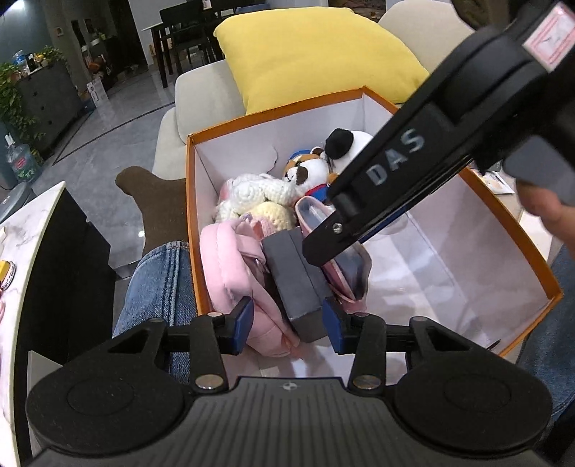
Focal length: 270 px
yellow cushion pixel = [316, 54]
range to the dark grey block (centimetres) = 19.2
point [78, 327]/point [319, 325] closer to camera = point [319, 325]
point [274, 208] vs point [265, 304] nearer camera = point [265, 304]
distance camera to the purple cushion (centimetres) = Not in frame
